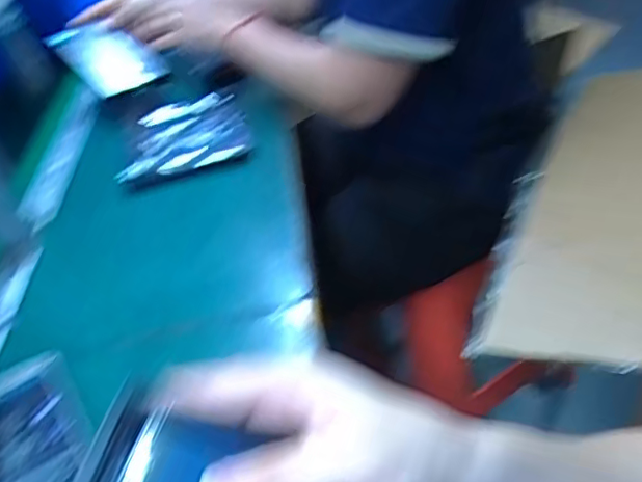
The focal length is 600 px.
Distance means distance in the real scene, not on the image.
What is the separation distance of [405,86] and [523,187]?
0.180m

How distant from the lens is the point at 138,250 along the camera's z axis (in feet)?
2.110

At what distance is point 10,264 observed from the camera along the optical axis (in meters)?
0.659

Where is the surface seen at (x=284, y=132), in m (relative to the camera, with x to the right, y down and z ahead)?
(-0.047, -0.140, 0.795)

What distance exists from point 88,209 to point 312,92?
0.306 metres

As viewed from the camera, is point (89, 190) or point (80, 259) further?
point (89, 190)

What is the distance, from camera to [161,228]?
0.674m

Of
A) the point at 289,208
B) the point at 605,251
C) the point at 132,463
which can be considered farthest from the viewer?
the point at 289,208

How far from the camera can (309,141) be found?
2.713ft

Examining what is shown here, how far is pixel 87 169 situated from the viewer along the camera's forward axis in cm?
79.5

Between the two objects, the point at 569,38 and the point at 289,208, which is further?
the point at 569,38

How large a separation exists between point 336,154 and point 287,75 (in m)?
0.123

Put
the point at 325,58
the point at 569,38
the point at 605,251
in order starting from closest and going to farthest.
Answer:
the point at 605,251 < the point at 325,58 < the point at 569,38

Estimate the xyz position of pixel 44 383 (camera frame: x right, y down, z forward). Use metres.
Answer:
(-0.215, 0.111, 0.465)

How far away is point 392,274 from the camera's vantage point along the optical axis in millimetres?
966

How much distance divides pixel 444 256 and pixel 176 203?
0.413m

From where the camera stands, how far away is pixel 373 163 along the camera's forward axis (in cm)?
82.8

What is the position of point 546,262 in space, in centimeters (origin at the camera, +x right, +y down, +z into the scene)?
(20.8, 2.0, 55.2)

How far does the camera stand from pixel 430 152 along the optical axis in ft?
2.603

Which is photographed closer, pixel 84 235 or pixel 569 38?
pixel 84 235

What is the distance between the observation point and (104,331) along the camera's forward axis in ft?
1.829

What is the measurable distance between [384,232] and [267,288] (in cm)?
38.7

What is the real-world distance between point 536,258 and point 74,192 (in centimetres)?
55.1
